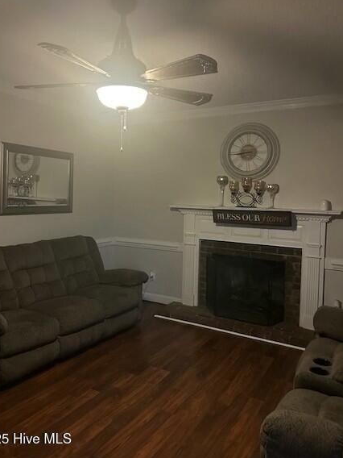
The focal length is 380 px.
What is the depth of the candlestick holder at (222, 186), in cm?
464.1
